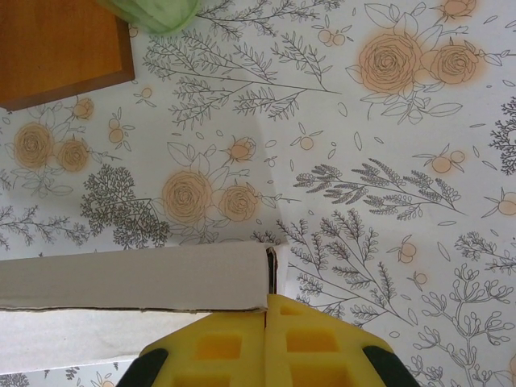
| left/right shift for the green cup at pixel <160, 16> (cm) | 6.9 left |
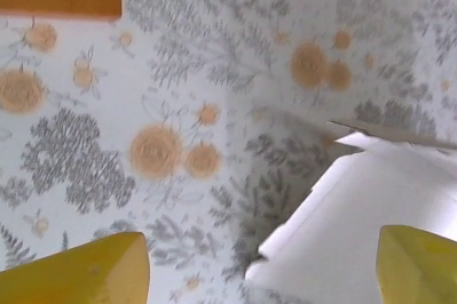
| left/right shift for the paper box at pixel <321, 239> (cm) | 5.6 right |
